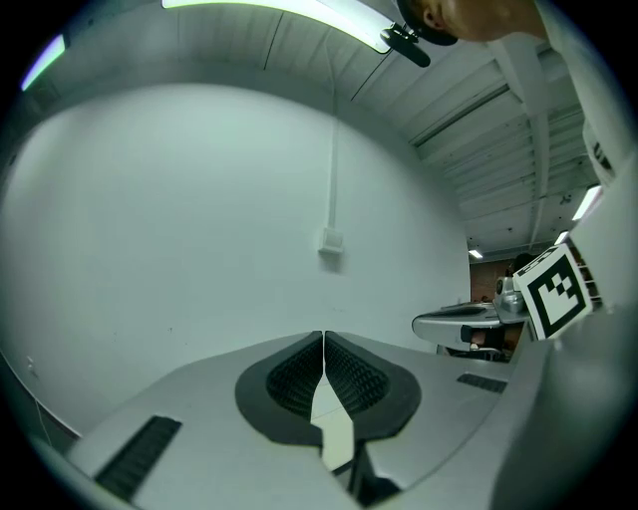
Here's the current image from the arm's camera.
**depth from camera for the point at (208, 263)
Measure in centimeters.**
approximately 40.1 cm

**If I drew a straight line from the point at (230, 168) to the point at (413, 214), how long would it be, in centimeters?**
approximately 104.7 cm

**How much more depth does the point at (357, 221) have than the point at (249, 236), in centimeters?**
approximately 20.4 cm

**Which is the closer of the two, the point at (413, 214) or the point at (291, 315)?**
the point at (291, 315)

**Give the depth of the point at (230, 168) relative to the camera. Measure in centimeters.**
approximately 45.7 cm

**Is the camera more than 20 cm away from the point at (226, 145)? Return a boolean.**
true

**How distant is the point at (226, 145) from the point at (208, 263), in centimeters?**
approximately 46.1 cm

